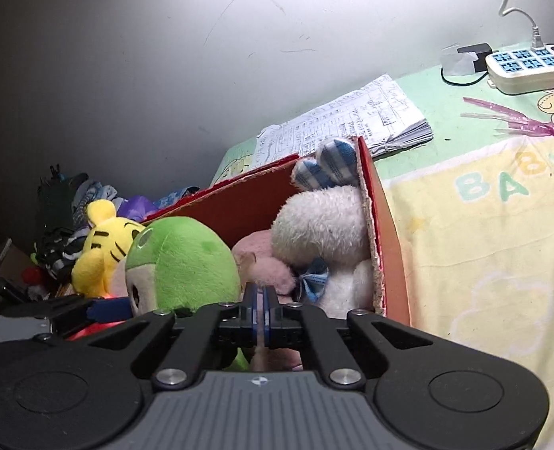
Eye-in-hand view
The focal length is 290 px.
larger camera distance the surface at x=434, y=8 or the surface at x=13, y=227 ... the surface at x=13, y=227
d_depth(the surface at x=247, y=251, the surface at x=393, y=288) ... 7.7 cm
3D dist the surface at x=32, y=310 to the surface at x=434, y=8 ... 67.2 cm
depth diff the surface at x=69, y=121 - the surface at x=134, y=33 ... 18.1 cm
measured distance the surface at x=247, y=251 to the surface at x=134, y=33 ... 55.8 cm
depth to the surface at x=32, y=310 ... 14.3 cm
